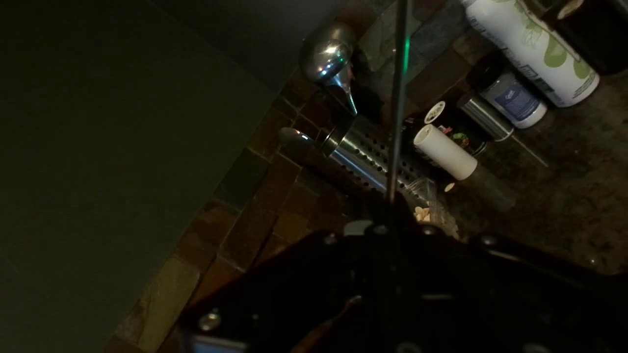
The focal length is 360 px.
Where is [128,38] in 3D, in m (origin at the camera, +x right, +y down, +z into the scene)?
(-0.288, -0.213, 0.551)

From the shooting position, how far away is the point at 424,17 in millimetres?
468

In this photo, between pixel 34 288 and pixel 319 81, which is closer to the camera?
pixel 34 288

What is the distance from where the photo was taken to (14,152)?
0.410 metres

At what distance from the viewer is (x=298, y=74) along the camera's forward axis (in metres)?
0.602

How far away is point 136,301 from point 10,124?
0.254 meters

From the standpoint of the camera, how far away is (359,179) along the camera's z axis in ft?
1.837

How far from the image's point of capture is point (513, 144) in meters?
0.490

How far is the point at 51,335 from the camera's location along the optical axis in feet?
1.170

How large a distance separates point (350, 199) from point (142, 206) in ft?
1.070

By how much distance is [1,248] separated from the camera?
0.368m

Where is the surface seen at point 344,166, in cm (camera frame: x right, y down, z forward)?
(4.2, -1.7, 55.2)

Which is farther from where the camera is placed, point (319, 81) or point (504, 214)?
point (319, 81)

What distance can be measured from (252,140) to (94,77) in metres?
0.232

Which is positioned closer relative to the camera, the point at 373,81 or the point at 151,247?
the point at 151,247

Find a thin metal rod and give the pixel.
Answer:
(398, 98)

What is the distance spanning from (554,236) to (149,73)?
1.856ft

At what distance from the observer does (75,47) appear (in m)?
0.500
